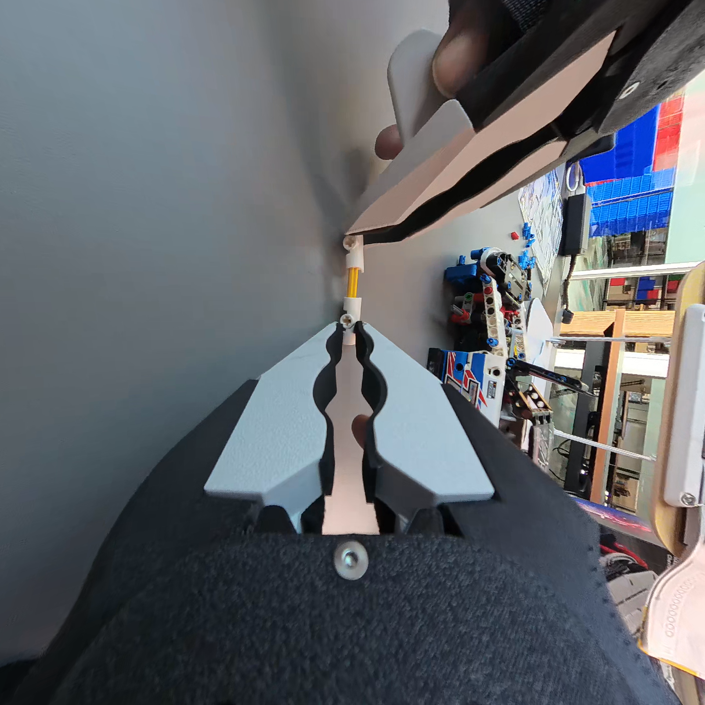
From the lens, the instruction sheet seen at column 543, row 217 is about 16.8 in away.
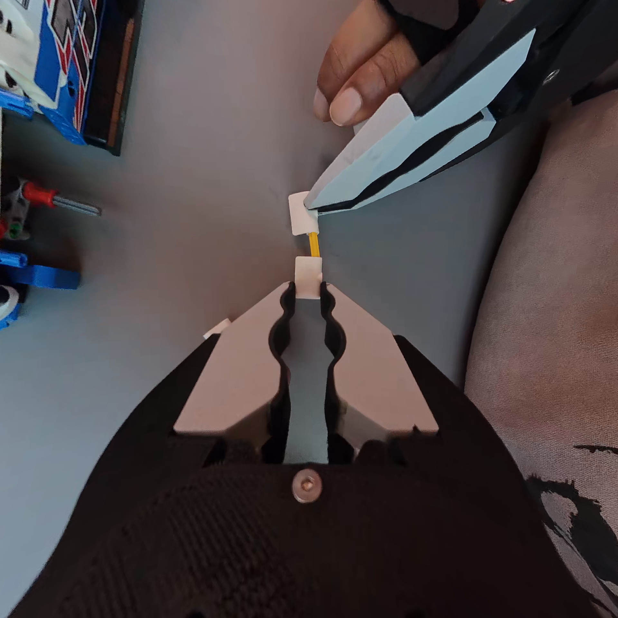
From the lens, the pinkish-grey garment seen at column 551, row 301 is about 6.7 in away.
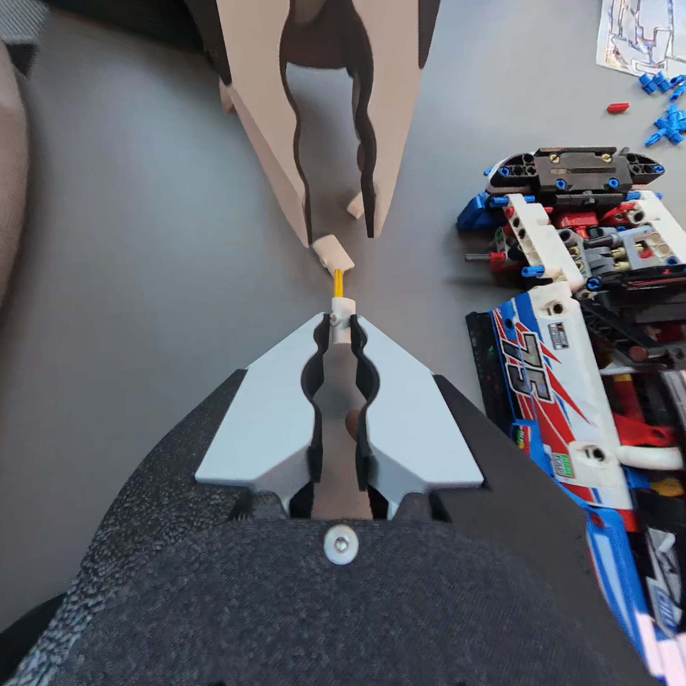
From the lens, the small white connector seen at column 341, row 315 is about 5.9 in away.
